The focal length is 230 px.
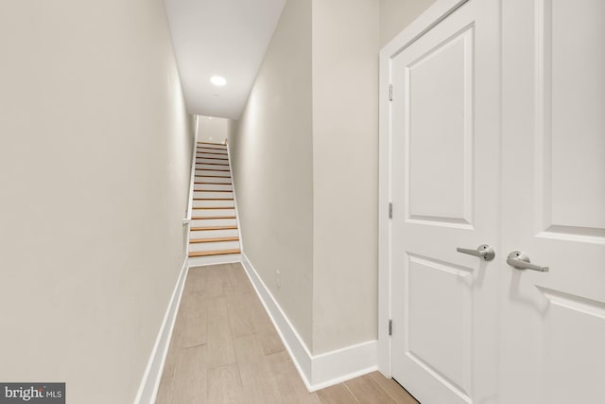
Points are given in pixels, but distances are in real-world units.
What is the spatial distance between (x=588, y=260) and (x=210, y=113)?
186 inches

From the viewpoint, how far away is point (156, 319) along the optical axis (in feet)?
4.71

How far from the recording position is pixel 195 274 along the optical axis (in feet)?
10.3

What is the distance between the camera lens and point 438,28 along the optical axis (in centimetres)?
107

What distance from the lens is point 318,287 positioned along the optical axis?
130 centimetres

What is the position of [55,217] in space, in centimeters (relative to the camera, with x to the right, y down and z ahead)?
(-56, 3, 52)

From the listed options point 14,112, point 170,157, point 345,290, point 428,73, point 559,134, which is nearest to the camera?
point 14,112

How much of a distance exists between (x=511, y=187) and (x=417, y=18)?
96 cm

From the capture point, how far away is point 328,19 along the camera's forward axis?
1294 mm

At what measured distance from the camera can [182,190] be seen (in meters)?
3.13

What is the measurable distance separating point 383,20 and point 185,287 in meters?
3.10

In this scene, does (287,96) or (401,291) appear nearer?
(401,291)

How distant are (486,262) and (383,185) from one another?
0.63 m

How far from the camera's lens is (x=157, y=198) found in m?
1.55

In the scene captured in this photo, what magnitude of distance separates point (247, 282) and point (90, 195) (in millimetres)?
2426

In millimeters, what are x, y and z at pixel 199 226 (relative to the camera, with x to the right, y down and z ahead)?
(-1826, 438, 4078)

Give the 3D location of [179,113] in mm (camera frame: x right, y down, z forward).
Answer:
(-1468, -1057, 2725)

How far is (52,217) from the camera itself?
51 centimetres

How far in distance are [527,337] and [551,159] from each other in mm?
615

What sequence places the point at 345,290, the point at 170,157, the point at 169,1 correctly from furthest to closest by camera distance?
the point at 170,157
the point at 169,1
the point at 345,290

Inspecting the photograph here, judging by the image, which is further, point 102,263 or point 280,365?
point 280,365

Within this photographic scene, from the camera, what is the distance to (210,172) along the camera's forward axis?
5512 mm

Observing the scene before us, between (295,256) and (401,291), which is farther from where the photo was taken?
(295,256)
